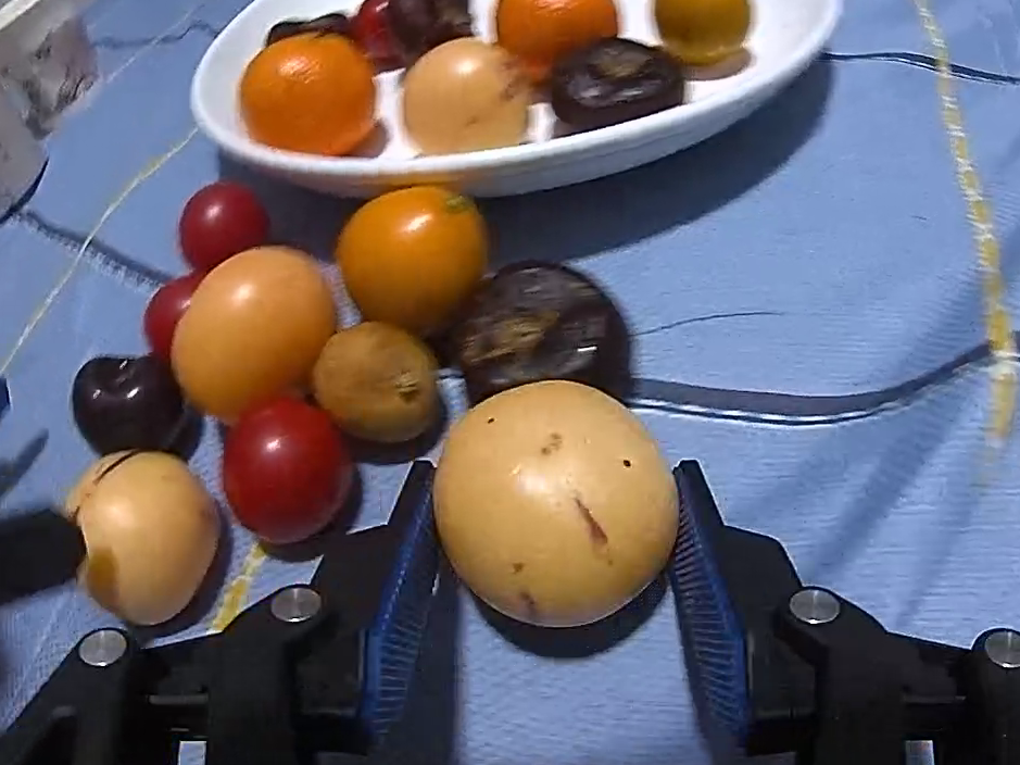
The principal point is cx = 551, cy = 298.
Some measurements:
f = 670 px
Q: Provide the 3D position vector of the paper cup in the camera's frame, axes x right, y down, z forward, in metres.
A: (-0.301, -0.158, 0.278)
